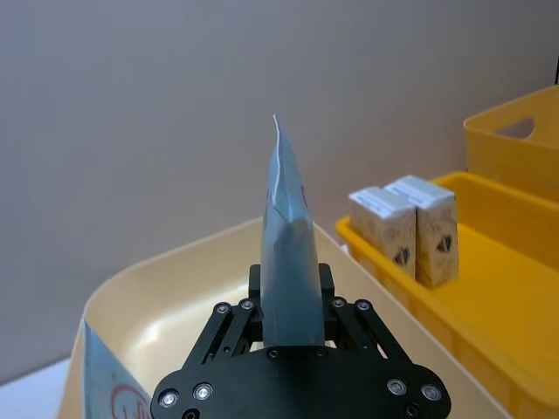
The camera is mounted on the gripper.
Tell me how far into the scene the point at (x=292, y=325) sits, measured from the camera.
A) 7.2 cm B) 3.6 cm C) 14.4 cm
C)
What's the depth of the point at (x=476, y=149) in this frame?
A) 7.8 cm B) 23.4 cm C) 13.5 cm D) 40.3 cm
D)
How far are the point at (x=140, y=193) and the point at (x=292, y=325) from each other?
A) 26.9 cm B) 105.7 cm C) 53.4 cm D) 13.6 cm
A)
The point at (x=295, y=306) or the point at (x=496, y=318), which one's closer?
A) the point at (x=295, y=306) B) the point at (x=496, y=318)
A)
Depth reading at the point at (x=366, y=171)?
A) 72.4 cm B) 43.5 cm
B)
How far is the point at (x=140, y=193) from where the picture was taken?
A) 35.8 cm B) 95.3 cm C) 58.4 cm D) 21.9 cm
A)
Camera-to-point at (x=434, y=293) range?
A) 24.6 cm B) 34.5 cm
B)
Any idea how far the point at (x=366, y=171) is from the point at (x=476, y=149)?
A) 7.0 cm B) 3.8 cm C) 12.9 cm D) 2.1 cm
C)
